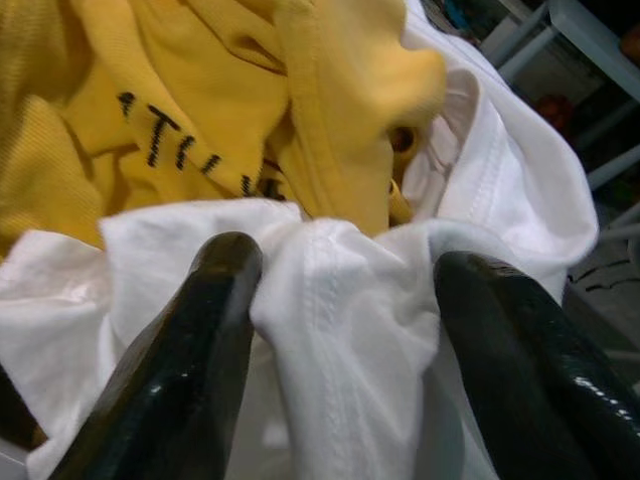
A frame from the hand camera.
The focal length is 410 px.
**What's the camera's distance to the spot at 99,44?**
The spot at 99,44 sits about 5.1 inches away.

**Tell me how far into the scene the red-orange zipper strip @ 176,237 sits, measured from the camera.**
I can't tell, because I don't see any red-orange zipper strip.

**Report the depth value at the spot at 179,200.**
5.7 inches.

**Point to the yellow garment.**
251,110

